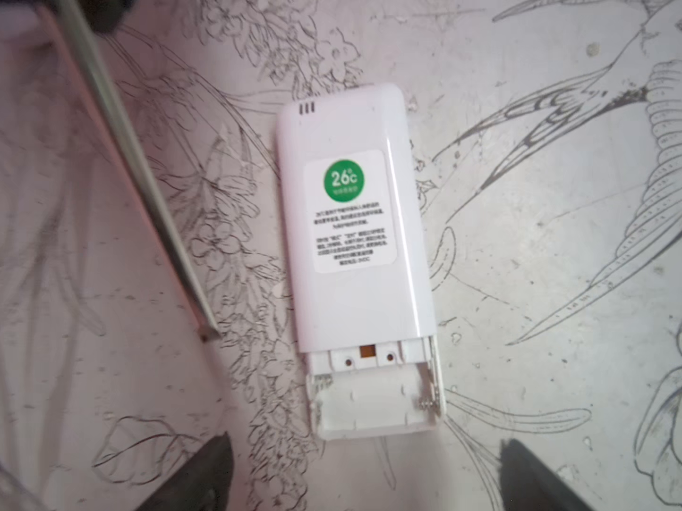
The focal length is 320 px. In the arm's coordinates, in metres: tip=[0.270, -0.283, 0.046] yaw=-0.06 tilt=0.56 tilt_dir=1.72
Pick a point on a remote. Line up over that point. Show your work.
Remote: pixel (355, 236)
Going straight down, the gripper lands at: (373, 416)
Error right in the picture ≈ -0.005 m
Error up in the picture ≈ 0.068 m
Picture right, in the arm's axes = (cos(yaw), sin(yaw)) = (cos(-0.06), sin(-0.06)) = (0.998, -0.060)
Picture up, in the arm's axes = (-sin(yaw), cos(yaw)) = (0.060, 0.998)
Move = error right × picture right + error up × picture up = -0.005 × (0.998, -0.060) + 0.068 × (0.060, 0.998) = (-0.001, 0.068) m
Target = tip + move = (0.270, -0.283) + (-0.001, 0.068) = (0.269, -0.215) m
Length of the move = √((-0.001)² + 0.068²) = 0.068 m
Already lined up (within 0.02 m)? 0.068 ≥ 0.02, so no
